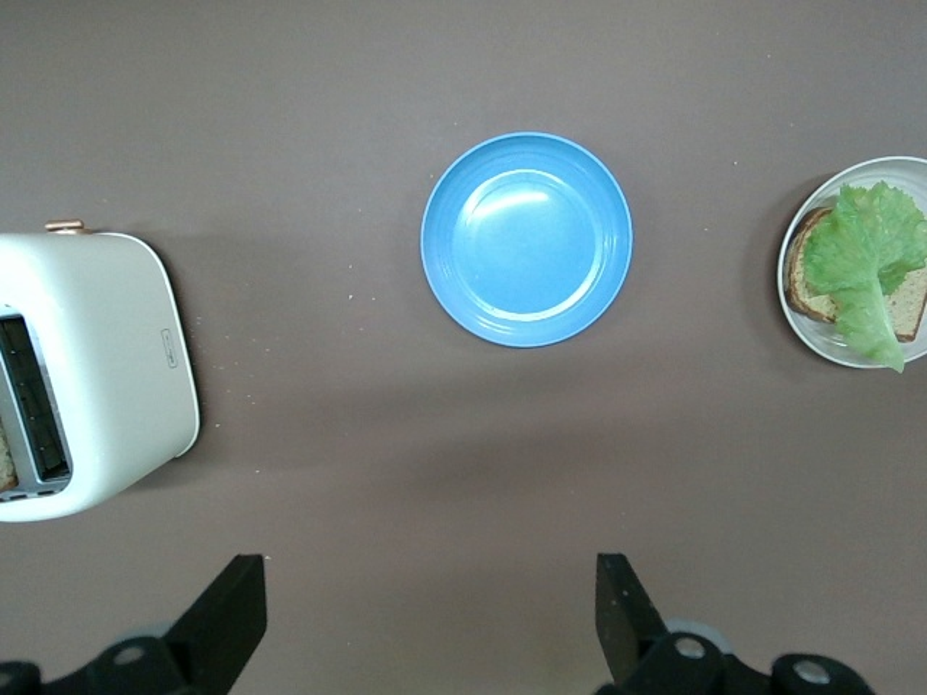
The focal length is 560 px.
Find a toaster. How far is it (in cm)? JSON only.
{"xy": [97, 391], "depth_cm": 43.1}
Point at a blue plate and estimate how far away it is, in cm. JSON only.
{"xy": [526, 225], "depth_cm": 54.0}
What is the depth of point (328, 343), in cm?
57.1
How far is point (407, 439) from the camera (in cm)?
58.7
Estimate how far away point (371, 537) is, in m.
0.609
